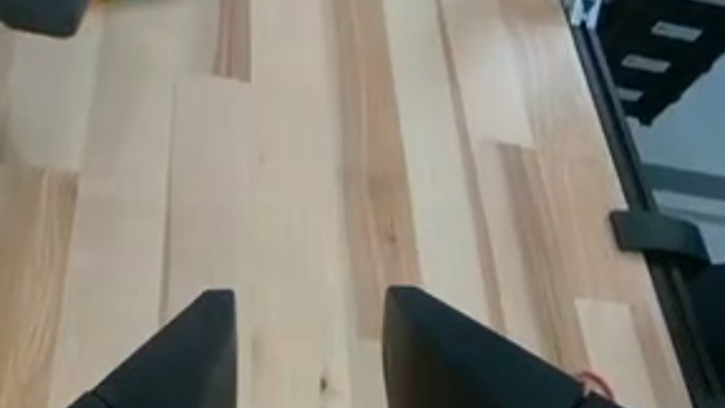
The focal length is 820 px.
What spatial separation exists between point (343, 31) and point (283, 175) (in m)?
0.126

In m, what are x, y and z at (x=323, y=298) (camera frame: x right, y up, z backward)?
(-0.020, -0.046, -0.401)

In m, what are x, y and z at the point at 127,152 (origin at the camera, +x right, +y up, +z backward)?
(-0.121, 0.027, -0.407)

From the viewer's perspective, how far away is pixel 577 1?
1.972 ft

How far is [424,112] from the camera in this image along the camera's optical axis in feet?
1.634

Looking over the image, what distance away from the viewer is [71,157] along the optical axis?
15.49 inches

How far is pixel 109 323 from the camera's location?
353 millimetres

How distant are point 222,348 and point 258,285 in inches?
12.18

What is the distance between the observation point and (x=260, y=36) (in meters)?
0.487

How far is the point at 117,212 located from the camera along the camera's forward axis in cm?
38.5

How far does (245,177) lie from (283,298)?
0.233 feet

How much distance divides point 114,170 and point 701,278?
337 millimetres

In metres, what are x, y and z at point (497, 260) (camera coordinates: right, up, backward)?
(0.070, -0.030, -0.454)

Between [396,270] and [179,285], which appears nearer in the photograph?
[179,285]

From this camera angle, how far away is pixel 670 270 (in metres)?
0.494

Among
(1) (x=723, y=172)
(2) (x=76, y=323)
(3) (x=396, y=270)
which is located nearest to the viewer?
(2) (x=76, y=323)

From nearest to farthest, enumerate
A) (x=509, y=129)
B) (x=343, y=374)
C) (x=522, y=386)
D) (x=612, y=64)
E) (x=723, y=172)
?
(x=522, y=386) → (x=343, y=374) → (x=509, y=129) → (x=612, y=64) → (x=723, y=172)

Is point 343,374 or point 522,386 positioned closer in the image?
point 522,386

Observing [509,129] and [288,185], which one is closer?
[288,185]

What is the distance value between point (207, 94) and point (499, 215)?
0.580 ft

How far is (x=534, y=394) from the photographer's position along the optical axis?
0.078 metres

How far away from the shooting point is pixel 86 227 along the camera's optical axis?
375mm

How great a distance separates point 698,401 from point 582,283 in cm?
8.0
